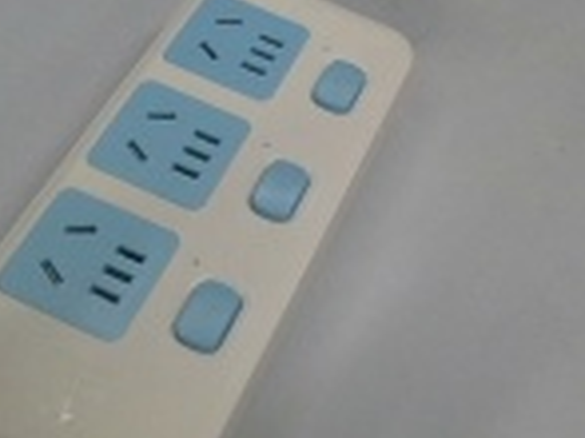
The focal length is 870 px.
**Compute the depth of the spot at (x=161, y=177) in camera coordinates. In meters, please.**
0.230 meters

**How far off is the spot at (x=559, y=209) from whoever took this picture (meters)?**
0.279 meters

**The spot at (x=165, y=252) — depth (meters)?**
0.217 meters

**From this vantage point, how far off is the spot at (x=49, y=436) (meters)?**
0.190 meters

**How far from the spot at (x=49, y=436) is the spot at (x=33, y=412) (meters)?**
0.007 meters

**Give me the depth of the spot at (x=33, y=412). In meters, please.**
0.193 meters

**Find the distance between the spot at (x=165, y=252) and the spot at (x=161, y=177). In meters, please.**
0.023 meters

